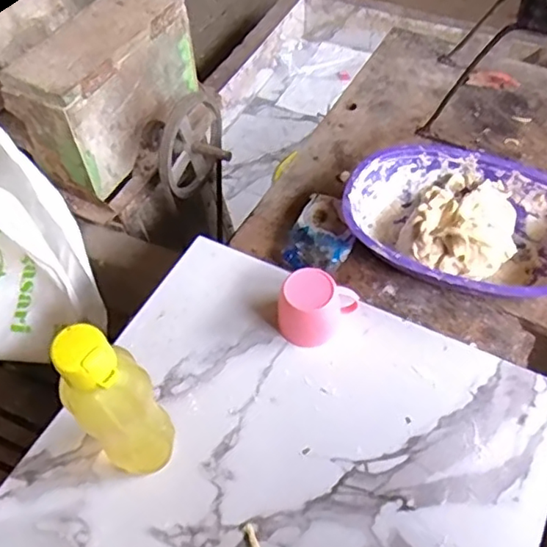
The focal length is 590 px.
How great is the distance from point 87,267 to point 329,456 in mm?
592

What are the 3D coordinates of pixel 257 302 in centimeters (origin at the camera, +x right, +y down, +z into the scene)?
(-2.0, 3.6, 72.6)

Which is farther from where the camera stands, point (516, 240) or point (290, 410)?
point (516, 240)

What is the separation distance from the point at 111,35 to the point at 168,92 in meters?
0.187

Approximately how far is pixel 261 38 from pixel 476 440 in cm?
196.9

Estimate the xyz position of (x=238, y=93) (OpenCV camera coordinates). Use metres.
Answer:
(-0.131, -0.672, 2.184)

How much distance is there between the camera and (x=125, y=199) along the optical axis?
1090mm

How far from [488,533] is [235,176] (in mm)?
1644

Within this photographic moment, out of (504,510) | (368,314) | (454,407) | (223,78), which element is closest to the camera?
(504,510)

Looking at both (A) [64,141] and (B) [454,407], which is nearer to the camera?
(B) [454,407]

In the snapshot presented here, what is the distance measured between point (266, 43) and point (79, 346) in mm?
2062

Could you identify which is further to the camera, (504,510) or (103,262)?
(103,262)

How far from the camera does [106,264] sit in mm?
1074

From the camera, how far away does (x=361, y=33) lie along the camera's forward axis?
7.829ft

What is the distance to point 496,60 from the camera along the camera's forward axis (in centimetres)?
98.9

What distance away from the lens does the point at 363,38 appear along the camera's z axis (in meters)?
2.386

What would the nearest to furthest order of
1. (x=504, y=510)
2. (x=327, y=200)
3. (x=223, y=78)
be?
(x=504, y=510) → (x=327, y=200) → (x=223, y=78)

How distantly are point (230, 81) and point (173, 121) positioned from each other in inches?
47.42

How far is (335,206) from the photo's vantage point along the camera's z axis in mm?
781

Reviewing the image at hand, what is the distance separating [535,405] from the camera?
63.2cm

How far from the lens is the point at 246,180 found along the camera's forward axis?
205.2 cm

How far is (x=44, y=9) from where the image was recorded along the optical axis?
1780 mm

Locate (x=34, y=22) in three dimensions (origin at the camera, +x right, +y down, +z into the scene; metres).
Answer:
(-0.710, -0.748, 1.759)
